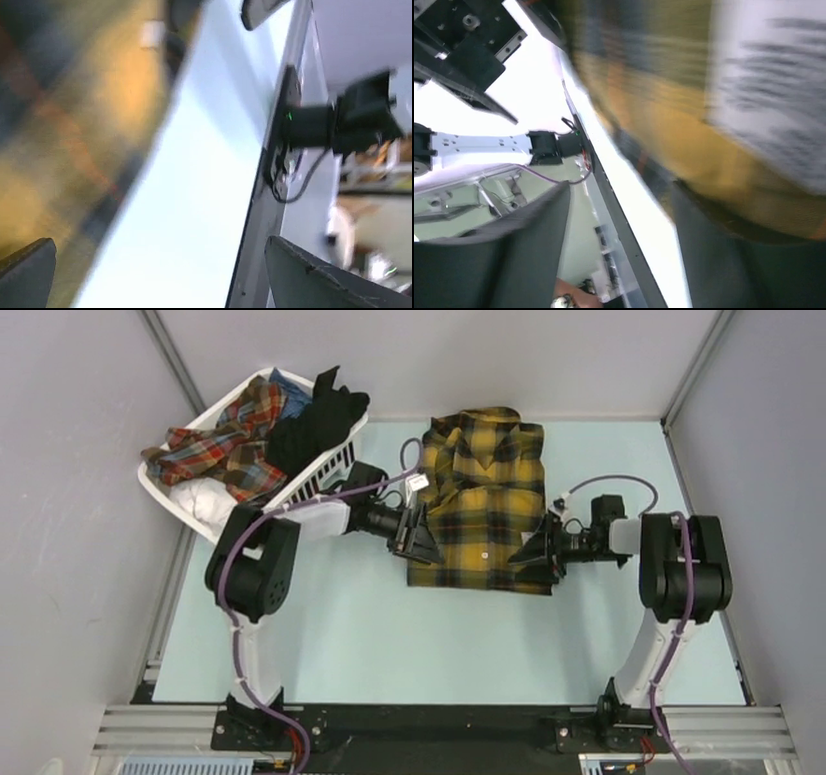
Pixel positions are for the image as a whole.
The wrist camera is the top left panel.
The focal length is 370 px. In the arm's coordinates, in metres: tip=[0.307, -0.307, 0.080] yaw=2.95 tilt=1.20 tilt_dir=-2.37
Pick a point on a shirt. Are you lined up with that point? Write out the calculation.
Shirt: pixel (2, 116)
Going straight down, the gripper lands at: (75, 233)
Error right in the image ≈ -0.041 m
Error up in the image ≈ 0.048 m
Image right, in the arm's axes = (cos(yaw), sin(yaw)) = (cos(2.95), sin(2.95)) = (-0.982, 0.190)
Image up, in the arm's axes = (-sin(yaw), cos(yaw)) = (-0.190, -0.982)
Move = error right × image right + error up × image up = -0.041 × (-0.982, 0.190) + 0.048 × (-0.190, -0.982) = (0.031, -0.055) m
Goal = tip + move = (0.307, -0.307) + (0.031, -0.055) = (0.338, -0.362) m
Length of the move = √(0.031² + (-0.055)²) = 0.063 m
Lined up (within 0.02 m)? 0.063 ≥ 0.02, so no
